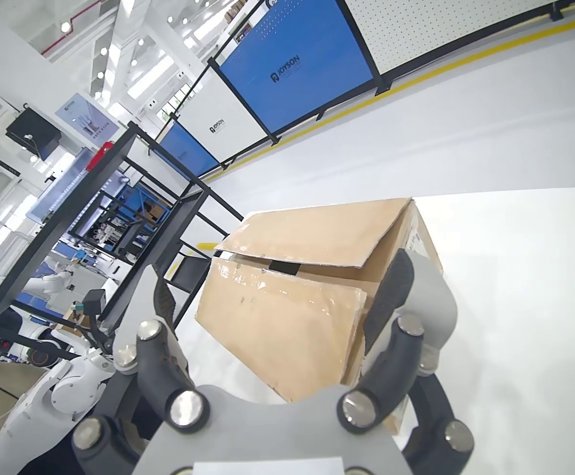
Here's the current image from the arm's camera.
* **Distance (the point at (38, 85), the point at (455, 114)) (mm):** 4167
* **the point at (528, 219) camera distance (mm):** 300
* **the point at (533, 195) z distance from camera (mm):** 310
* **the point at (414, 179) vs the point at (515, 195) nearer camera:** point at (515, 195)
* **more remote of the point at (38, 85) and the point at (455, 114):** point at (38, 85)
* **the point at (203, 356) observed depth (mm):** 596
* **Distance (the point at (528, 219), the point at (414, 179)) (mm):** 1083
* **distance between the point at (203, 356) and the point at (533, 195) (mm):** 736
